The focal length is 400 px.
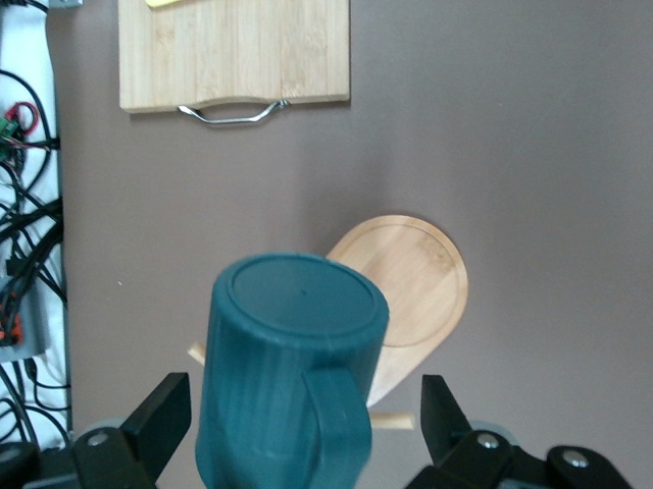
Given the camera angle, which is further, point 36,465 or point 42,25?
point 42,25

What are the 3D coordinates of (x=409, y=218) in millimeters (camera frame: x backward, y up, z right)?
(-381, 29, 77)

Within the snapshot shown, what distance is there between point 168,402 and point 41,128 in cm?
46.1

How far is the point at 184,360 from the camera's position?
1.407ft

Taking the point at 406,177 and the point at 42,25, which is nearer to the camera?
the point at 406,177

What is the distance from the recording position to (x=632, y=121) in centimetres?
36.2

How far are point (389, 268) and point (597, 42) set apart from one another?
0.285 metres

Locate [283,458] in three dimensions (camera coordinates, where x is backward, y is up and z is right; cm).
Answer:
(-15.4, -8.2, -1.8)

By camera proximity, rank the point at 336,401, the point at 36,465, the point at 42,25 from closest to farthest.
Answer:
the point at 36,465 < the point at 336,401 < the point at 42,25

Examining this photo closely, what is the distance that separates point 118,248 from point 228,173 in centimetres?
15.0

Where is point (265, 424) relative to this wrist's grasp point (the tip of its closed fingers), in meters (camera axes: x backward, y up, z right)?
(0.015, -0.004, -0.014)

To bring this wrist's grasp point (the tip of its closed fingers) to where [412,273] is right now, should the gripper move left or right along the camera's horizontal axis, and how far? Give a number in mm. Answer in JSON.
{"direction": "right", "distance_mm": 91}

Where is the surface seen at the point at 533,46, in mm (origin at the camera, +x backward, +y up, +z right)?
(-372, 192, 193)

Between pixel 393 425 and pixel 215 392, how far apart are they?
0.141m

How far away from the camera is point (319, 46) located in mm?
382

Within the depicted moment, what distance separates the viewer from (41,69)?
1.455ft

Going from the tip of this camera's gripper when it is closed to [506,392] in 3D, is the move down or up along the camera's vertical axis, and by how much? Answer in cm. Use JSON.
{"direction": "down", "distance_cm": 7.9}

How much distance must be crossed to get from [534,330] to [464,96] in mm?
237

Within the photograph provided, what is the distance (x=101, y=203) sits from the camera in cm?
43.5

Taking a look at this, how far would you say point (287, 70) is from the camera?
1.266ft

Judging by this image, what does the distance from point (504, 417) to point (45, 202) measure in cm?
55.1

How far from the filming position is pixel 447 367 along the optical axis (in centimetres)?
39.1

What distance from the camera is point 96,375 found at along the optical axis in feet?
1.451

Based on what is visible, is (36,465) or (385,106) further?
(385,106)

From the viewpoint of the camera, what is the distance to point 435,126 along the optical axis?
386mm

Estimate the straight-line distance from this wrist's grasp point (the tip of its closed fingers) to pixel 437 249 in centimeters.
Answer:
25.1

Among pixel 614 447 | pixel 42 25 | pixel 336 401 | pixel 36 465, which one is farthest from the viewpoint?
pixel 42 25
